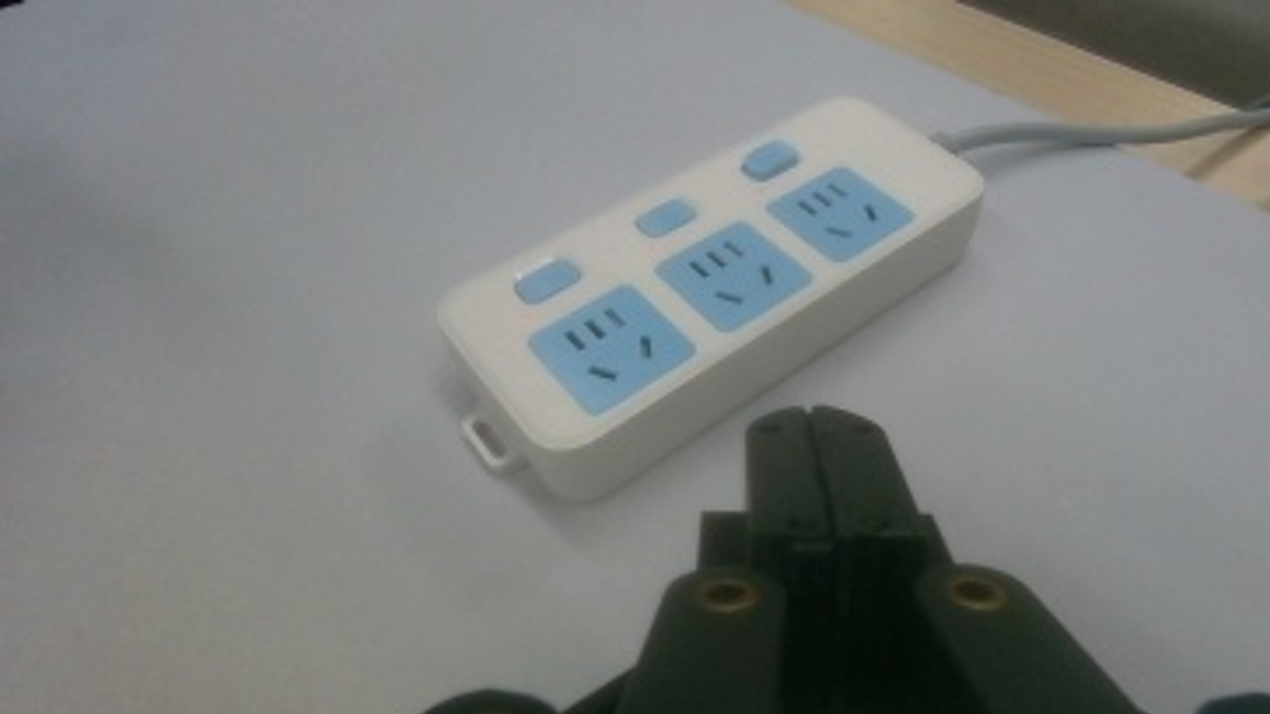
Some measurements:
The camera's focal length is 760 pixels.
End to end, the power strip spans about 0.178 m.
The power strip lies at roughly 0.209 m from the camera.
